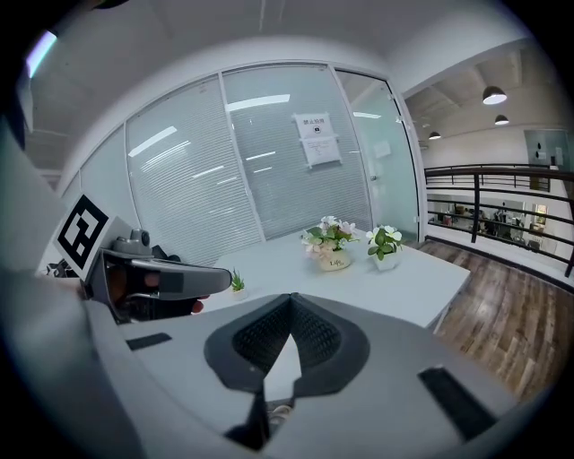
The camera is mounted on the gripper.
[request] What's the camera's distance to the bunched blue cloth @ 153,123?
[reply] I'd need a view that shows the bunched blue cloth, and this one doesn't.
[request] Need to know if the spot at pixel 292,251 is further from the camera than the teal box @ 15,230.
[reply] I can't see the teal box here.
